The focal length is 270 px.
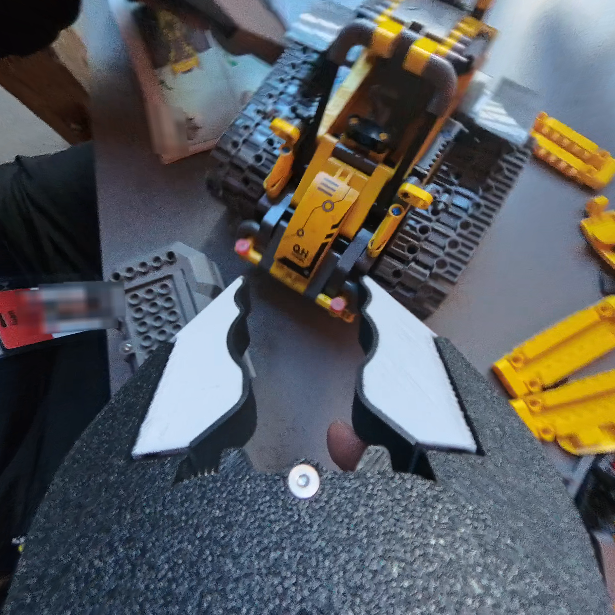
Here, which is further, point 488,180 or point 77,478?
point 488,180

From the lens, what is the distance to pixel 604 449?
0.157 m

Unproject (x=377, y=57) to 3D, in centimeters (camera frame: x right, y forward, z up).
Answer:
(3.2, 12.3, 11.3)

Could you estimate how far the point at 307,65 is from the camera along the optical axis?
0.149 meters

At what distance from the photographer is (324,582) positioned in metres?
0.040

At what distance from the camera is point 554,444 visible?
164 millimetres

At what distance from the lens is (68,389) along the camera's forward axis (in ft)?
0.858

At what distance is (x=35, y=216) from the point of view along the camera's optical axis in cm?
30.3

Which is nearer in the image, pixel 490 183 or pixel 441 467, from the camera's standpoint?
pixel 441 467

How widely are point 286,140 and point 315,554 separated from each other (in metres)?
0.158

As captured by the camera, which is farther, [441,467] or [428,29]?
[428,29]

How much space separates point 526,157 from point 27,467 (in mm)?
441

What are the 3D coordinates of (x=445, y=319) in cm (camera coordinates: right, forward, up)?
(9.1, 18.0, -0.8)

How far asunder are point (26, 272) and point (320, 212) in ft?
1.075

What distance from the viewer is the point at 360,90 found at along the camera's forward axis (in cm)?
12.9

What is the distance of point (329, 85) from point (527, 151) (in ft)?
0.354

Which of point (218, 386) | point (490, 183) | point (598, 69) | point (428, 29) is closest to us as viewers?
point (218, 386)

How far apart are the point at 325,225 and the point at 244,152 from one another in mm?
62

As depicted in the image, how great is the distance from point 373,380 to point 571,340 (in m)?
0.170

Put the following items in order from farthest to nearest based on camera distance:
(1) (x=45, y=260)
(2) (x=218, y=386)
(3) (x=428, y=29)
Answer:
(1) (x=45, y=260)
(3) (x=428, y=29)
(2) (x=218, y=386)

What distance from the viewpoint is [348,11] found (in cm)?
14.6

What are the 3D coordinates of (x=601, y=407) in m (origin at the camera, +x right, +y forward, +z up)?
(0.173, 0.162, -0.059)

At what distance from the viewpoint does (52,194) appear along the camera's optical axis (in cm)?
30.9
